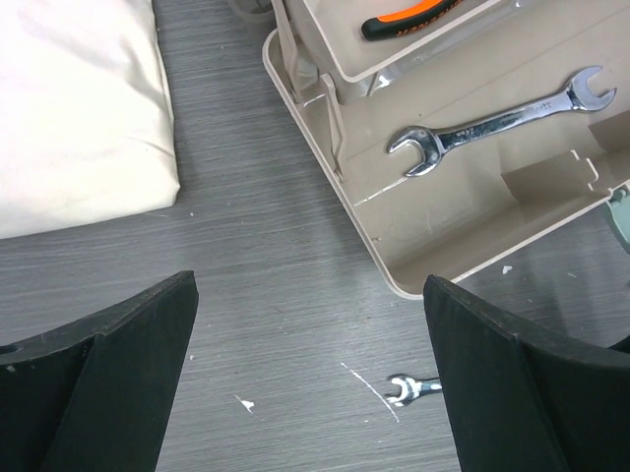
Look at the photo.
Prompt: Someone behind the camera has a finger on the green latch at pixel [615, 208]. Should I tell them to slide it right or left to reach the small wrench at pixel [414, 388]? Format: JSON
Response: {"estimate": "left"}

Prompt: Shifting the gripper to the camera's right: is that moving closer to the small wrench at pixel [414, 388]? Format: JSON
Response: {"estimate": "yes"}

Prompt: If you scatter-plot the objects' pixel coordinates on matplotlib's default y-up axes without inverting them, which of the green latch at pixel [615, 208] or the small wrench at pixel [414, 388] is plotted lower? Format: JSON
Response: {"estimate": "the green latch"}

